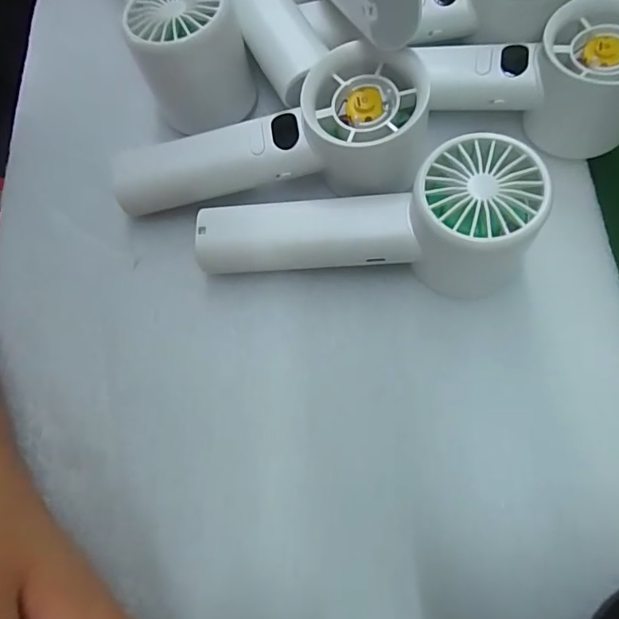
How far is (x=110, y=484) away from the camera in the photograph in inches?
8.54

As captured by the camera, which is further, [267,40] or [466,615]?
[267,40]

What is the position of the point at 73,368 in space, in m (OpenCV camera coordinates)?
(-0.116, 0.029, 0.231)

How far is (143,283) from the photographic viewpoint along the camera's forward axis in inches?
9.53

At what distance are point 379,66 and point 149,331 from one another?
17.0 centimetres

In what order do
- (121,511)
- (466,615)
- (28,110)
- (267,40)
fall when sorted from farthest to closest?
(28,110) → (267,40) → (121,511) → (466,615)

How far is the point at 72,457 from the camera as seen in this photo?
0.221m

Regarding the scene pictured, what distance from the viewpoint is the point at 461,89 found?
0.803 feet

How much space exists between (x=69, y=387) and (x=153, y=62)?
0.166 meters

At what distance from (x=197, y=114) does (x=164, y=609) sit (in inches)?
9.73

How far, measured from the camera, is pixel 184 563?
0.203m

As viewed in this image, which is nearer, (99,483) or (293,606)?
(293,606)

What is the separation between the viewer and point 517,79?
0.233 meters

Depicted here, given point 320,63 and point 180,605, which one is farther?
point 320,63

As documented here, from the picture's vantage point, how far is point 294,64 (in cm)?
23.0

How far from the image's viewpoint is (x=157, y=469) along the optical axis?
0.219 metres

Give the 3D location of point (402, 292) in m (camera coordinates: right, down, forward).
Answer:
(0.046, -0.008, 0.230)

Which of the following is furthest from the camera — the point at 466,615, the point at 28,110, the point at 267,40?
the point at 28,110

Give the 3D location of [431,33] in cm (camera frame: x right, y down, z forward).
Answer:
(6.8, -15.3, 26.0)

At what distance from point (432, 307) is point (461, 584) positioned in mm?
120

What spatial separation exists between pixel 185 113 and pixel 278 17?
0.235 ft

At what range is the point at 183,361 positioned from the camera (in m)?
0.231

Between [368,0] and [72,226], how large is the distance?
185 millimetres
